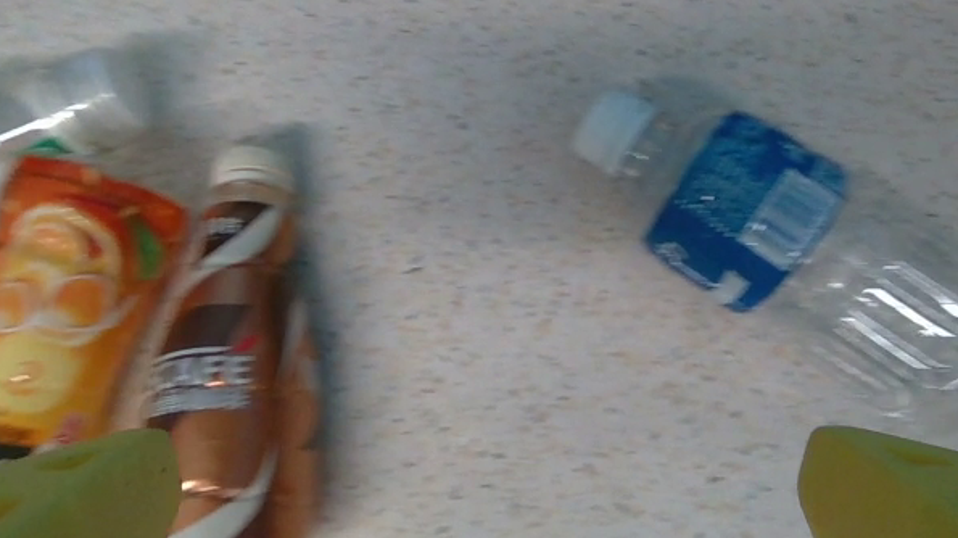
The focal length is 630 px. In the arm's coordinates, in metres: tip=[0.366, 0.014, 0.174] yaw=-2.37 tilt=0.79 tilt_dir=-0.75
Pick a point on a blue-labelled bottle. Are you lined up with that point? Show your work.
Blue-labelled bottle: at (744, 213)
Spot straight below the gripper: (505, 450)
Gap right in the image ~ 0.080 m
Gap up in the image ~ 0.074 m
Image right, in the arm's axes = (cos(yaw), sin(yaw)) = (cos(-2.37), sin(-2.37)) = (-0.717, -0.697)
Image up, in the arm's axes = (-sin(yaw), cos(yaw)) = (0.697, -0.717)
Move = gap right * image right + gap up * image up = 0.080 * (-0.717, -0.697) + 0.074 * (0.697, -0.717) = (-0.006, -0.109) m
Target = tip + move = (0.366, 0.014) + (-0.006, -0.109) = (0.360, -0.095) m
Length of the move = sqrt((-0.006)**2 + (-0.109)**2) = 0.109 m
Lined up (within 0.02 m)? 0.109 >= 0.02, so no
